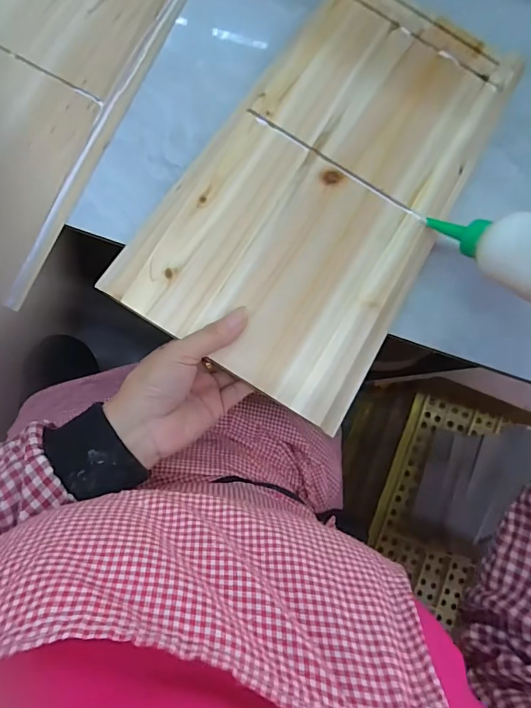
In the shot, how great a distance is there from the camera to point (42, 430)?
29.6 centimetres

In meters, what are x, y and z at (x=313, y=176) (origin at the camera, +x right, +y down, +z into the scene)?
(0.041, -0.153, 0.386)

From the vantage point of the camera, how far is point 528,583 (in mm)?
318

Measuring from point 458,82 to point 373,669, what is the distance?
459mm

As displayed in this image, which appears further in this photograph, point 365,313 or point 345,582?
point 365,313

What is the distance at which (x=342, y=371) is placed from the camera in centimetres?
36.5

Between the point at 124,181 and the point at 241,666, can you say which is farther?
the point at 124,181

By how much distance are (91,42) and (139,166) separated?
12.0 centimetres

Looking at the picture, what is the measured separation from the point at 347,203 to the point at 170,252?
0.157m

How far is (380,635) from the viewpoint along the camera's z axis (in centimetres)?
19.1

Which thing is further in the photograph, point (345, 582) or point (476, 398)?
point (476, 398)

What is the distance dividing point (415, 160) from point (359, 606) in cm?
35.7

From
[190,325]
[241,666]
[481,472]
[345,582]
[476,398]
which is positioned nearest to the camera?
[241,666]

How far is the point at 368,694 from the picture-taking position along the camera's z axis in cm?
16.8

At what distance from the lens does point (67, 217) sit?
1.292 feet

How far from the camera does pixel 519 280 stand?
0.324m

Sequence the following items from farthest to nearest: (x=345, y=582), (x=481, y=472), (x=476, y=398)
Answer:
(x=476, y=398) → (x=481, y=472) → (x=345, y=582)

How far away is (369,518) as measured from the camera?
2.631 ft

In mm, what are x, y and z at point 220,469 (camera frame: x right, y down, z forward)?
(-43, 110, 414)

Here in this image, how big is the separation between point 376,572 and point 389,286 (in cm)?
23.1

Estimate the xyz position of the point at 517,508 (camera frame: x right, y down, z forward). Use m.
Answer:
(0.190, 0.117, 0.340)

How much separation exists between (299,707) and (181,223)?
328 millimetres

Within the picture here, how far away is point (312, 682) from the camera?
0.167m
